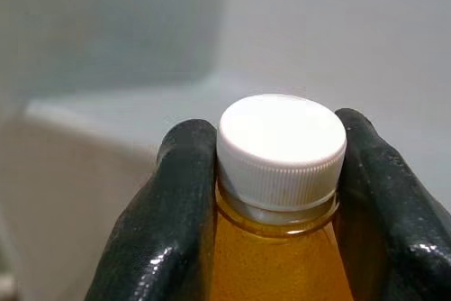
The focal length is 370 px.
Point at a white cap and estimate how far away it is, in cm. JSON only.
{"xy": [281, 142], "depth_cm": 7.3}
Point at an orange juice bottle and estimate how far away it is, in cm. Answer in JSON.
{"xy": [279, 278], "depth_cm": 8.1}
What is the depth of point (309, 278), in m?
0.081
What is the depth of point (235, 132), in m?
0.075
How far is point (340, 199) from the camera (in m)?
0.081
